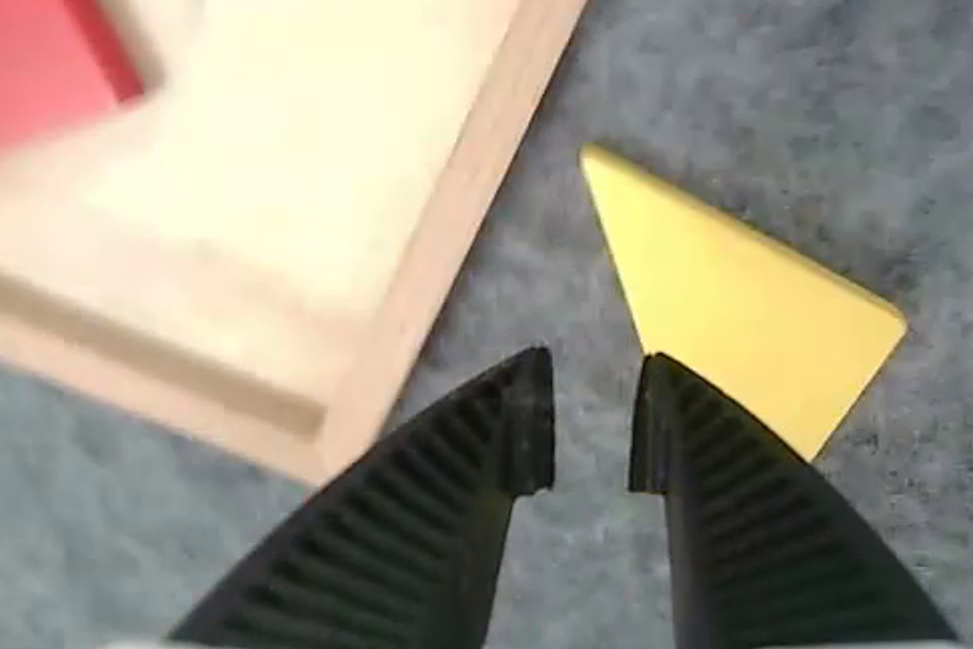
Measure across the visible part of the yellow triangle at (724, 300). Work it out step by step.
Real size ≈ 6.2 cm
Endpoints: (599, 218), (862, 390)
Apparent size = sqrt((862 - 599)^2 + (390 - 218)^2) = 314 px
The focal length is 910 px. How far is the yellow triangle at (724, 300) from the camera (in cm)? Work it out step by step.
Depth = focal length * real size / apparent size = 910 * 6.2 / 314 = 18.0 cm
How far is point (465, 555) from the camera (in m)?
0.091
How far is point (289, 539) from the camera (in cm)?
8.9
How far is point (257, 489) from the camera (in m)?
0.193
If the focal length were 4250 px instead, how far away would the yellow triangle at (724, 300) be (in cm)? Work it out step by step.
Depth = focal length * real size / apparent size = 4250 * 6.2 / 314 = 83.9 cm
